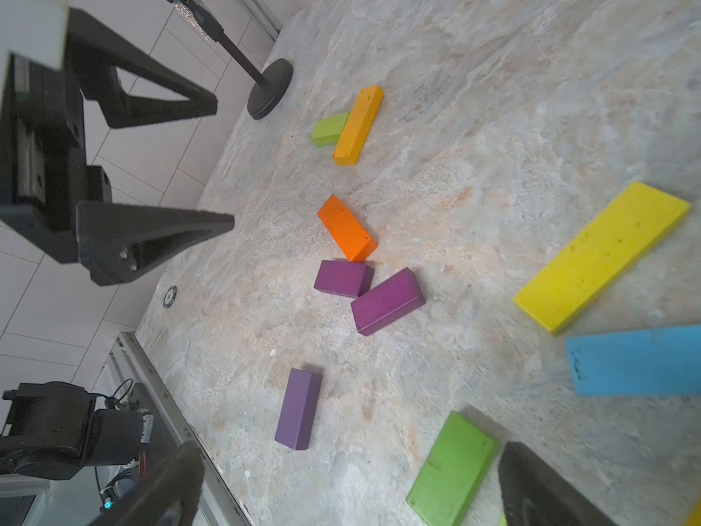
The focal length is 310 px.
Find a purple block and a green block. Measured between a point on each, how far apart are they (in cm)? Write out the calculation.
Purple block: at (396, 296), depth: about 25.0 cm
Green block: at (456, 463), depth: about 18.3 cm
Gap across the image: about 9.3 cm
Depth gap = 25.0 - 18.3 = 6.7 cm
Total distance = sqrt(gap across the image^2 + depth gap^2) = sqrt(9.3^2 + 6.7^2) = 11.5 cm
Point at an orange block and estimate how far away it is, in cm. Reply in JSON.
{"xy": [356, 244], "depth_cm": 29.7}
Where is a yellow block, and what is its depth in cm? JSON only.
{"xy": [641, 215], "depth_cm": 16.8}
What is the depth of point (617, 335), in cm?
15.7
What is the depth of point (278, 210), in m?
0.439
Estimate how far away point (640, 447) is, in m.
0.149
